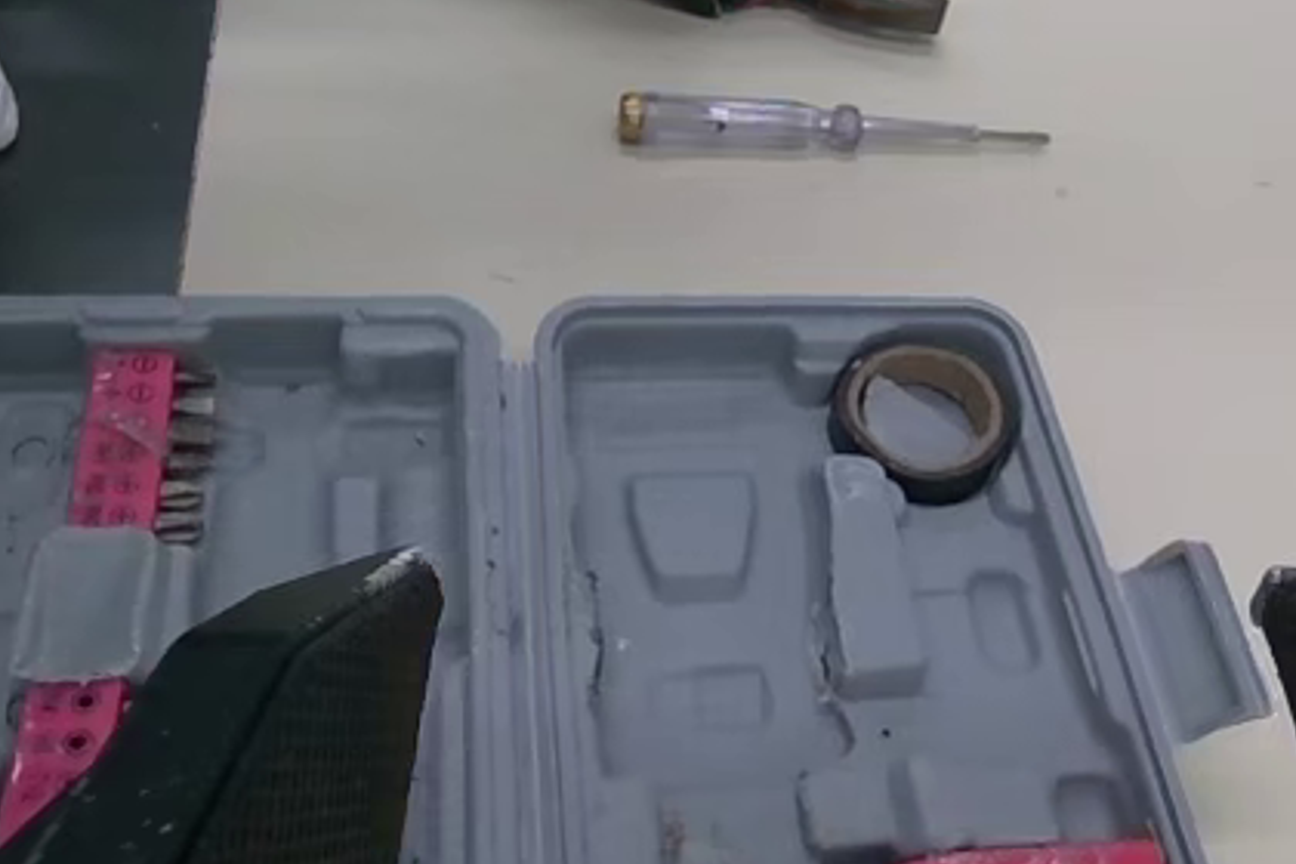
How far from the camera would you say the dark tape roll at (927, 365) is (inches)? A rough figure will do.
about 11 in

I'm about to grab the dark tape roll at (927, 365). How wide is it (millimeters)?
about 43 mm

